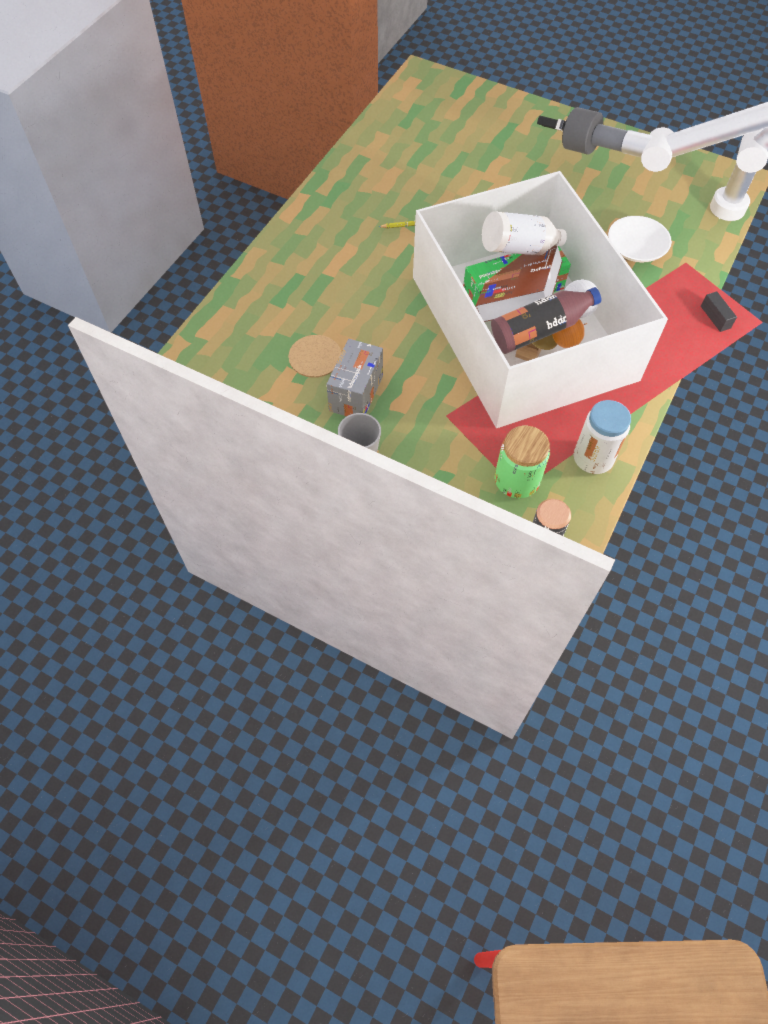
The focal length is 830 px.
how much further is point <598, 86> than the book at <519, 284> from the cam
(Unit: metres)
1.7m.
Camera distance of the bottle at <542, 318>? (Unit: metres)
1.4m.
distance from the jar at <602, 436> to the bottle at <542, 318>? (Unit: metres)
0.2m.
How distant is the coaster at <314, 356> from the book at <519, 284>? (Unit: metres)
0.4m.
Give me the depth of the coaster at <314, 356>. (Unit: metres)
1.6m.
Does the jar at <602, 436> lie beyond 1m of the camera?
Yes.
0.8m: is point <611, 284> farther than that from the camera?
Yes.
